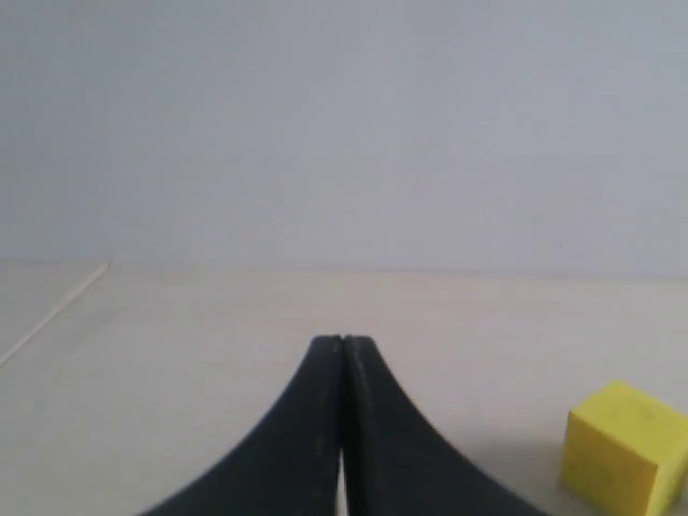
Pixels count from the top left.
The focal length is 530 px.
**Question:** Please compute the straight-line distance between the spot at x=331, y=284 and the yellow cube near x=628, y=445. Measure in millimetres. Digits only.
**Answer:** 393

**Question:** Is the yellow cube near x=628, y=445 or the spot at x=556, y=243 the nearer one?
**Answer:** yellow cube near x=628, y=445

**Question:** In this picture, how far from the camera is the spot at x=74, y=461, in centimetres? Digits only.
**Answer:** 40.2

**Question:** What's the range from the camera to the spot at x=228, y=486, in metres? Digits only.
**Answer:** 0.063

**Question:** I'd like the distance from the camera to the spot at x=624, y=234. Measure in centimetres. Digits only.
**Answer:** 66.6

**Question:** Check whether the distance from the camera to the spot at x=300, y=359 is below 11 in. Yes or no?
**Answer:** no

